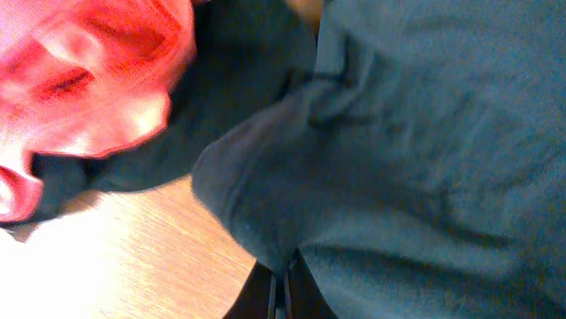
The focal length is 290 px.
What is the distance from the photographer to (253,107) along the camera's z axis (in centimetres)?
20.6

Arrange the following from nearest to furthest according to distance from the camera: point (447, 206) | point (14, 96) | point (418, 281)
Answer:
point (14, 96) < point (418, 281) < point (447, 206)

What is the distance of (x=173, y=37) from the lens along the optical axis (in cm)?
17.4

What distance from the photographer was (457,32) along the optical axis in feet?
0.67

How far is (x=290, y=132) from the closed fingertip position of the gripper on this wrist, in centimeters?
11.6

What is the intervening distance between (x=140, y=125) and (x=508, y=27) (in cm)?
26.8

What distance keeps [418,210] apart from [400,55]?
0.12 metres

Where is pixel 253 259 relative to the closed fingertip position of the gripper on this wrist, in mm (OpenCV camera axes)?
(-22, 41, 120)

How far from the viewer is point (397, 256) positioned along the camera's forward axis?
201 mm

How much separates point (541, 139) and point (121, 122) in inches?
11.80

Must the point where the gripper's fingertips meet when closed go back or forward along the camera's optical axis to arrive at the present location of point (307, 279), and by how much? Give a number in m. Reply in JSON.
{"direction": "back", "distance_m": 0.025}

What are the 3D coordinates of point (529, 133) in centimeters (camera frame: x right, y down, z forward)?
(18.7, -2.0, 21.6)

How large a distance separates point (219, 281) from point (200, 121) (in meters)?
0.12

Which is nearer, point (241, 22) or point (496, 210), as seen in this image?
point (241, 22)

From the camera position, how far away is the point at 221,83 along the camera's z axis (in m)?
0.20

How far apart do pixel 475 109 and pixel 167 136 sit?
0.23m

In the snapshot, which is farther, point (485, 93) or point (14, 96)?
point (485, 93)

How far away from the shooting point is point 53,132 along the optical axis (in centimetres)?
16.0

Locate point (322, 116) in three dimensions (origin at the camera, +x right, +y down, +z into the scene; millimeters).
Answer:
(28, -31, 207)

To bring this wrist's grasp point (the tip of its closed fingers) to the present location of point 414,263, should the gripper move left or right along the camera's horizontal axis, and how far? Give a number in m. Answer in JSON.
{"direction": "right", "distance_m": 0.094}

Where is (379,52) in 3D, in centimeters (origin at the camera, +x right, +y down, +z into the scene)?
(7.0, -7.8, 20.9)

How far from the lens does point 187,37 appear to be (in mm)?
173

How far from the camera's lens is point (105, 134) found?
0.571 ft

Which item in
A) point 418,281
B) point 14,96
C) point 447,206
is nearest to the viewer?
point 14,96

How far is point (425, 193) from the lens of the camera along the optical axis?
21.8 centimetres

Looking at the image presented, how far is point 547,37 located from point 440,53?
0.259 feet
